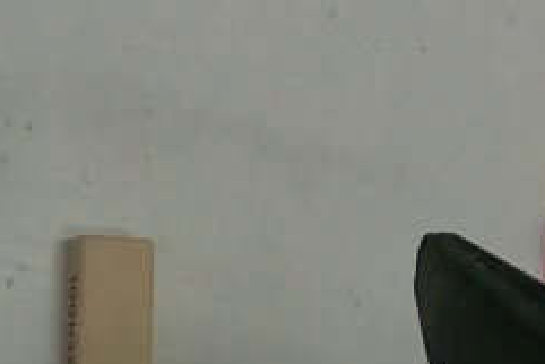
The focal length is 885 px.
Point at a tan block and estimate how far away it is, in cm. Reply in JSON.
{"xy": [105, 317], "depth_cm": 32.1}
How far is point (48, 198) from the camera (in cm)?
33.2
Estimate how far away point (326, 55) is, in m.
0.413
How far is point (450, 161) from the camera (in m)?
0.442
